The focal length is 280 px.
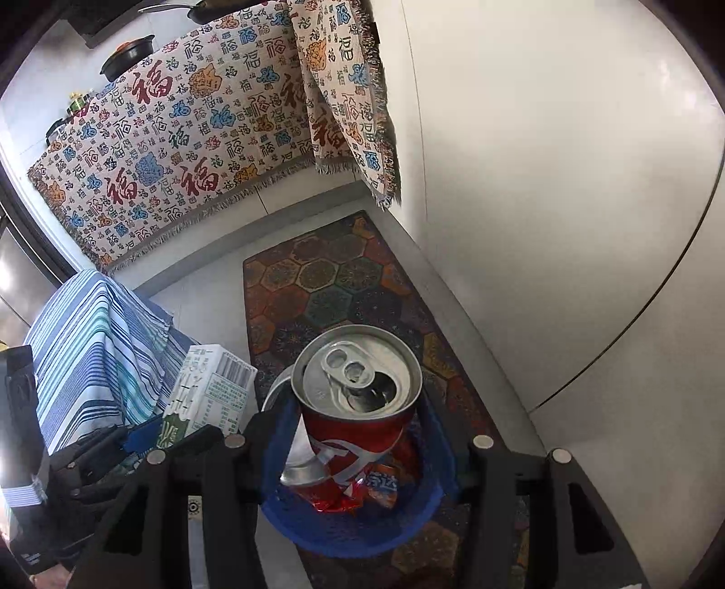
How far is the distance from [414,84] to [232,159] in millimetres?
591

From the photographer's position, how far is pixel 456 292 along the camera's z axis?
1.794 feet

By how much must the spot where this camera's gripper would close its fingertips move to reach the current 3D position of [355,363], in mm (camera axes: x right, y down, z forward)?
(-2, -18, -27)

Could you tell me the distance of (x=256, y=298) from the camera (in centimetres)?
81.1

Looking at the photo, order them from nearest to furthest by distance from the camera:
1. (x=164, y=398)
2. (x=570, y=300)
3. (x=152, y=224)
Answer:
(x=570, y=300), (x=164, y=398), (x=152, y=224)

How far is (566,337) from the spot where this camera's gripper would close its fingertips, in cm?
28.9

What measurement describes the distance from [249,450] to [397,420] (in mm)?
50

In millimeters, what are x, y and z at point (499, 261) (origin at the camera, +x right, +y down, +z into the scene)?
(205, -74, 360)

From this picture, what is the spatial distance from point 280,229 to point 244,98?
505 mm

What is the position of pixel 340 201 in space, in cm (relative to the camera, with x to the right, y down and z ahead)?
(-6.1, -40.8, 96.5)

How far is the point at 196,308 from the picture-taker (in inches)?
33.41

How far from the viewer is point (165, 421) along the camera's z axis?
143 millimetres

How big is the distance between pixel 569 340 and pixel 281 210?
912mm

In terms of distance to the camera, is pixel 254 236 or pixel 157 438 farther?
pixel 254 236

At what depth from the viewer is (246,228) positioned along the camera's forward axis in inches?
35.32

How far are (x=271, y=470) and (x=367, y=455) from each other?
4.1cm

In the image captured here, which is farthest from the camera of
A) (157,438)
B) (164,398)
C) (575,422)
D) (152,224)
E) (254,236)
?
(254,236)

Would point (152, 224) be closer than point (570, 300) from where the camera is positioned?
No

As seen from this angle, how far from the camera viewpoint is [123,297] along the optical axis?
1.152 feet

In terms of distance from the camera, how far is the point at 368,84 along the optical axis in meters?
0.402

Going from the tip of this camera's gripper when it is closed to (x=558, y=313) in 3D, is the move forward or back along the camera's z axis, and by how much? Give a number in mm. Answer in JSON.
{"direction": "forward", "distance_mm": 141}

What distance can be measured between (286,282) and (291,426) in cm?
77.2

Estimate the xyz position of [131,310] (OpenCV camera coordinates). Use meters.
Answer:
(-0.395, -0.005, 0.367)

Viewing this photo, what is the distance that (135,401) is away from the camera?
0.276m

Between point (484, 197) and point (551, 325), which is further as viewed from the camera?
point (484, 197)

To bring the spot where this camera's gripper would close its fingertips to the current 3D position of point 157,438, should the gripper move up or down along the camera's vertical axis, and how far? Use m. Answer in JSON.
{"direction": "down", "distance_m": 0.049}

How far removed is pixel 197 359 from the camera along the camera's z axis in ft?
0.516
